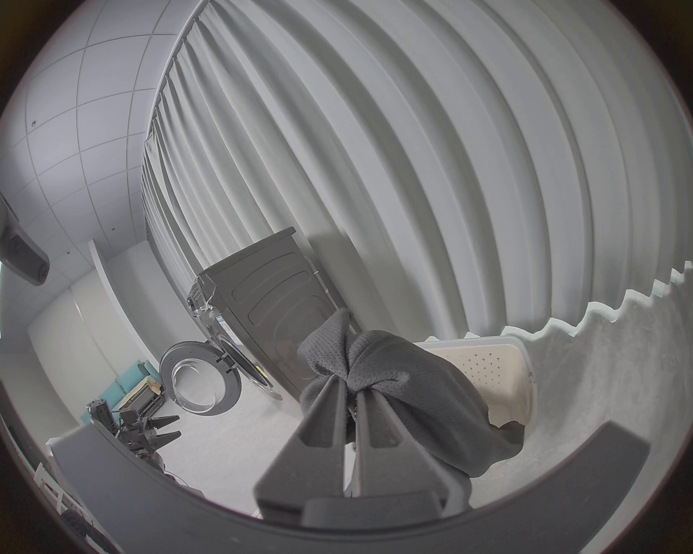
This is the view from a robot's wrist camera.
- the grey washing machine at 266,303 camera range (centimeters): 58.4
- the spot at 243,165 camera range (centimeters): 84.6
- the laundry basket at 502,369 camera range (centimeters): 39.8
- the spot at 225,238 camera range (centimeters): 124.1
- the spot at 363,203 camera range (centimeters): 73.5
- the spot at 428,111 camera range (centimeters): 42.7
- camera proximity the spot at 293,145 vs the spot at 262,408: spot at 293,145
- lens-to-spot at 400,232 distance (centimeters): 68.7
